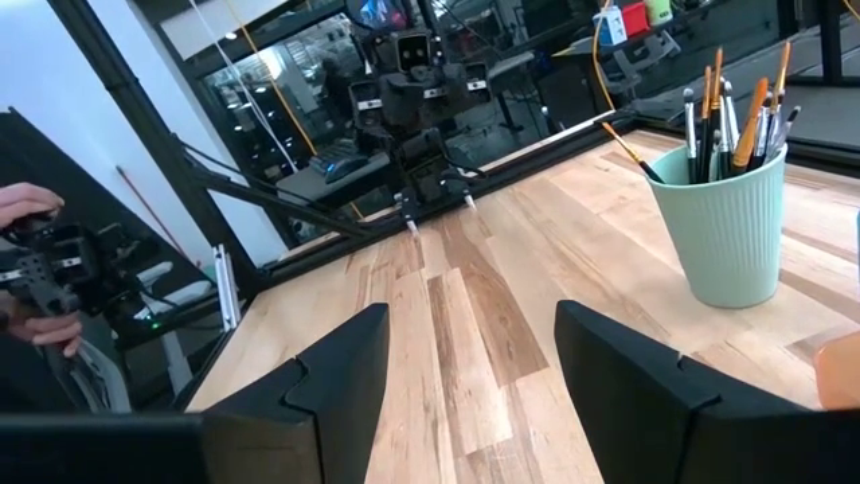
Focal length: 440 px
(1) The cup seen at x=720, y=214: how far in front of the fingers, along the direction the hand points?
Solution: Close to 16.9 centimetres.
(2) Which way, and how far, should the hand shift sideways to be centered on the cup seen at x=720, y=214?
Solution: 16.6 centimetres right to line up with the cup seen at x=720, y=214.
